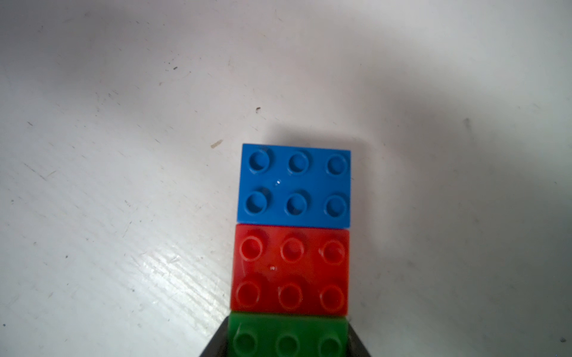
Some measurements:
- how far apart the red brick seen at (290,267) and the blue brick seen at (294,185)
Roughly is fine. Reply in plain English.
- As the crow flies, the red brick seen at (290,267) to the blue brick seen at (294,185) is 1 inch.
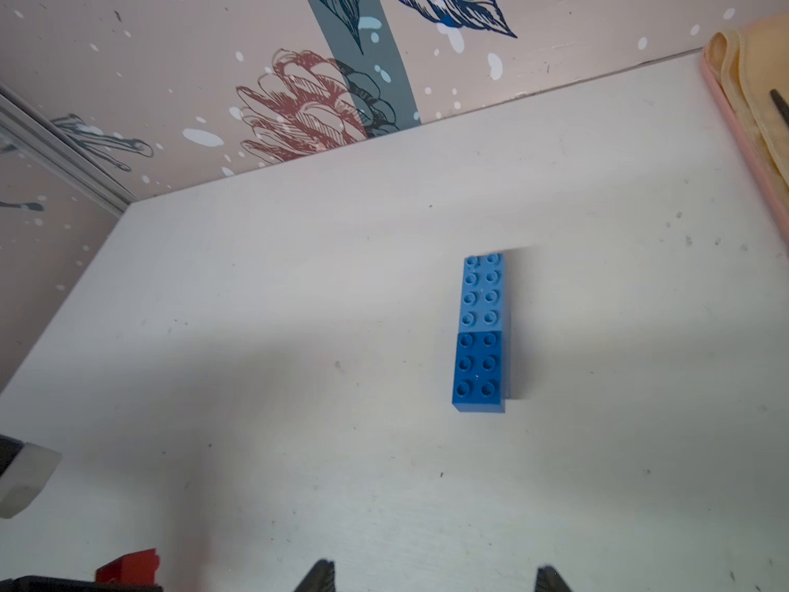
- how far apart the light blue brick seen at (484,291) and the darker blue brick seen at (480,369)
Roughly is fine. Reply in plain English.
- As the crow flies, the light blue brick seen at (484,291) to the darker blue brick seen at (480,369) is 2 inches.
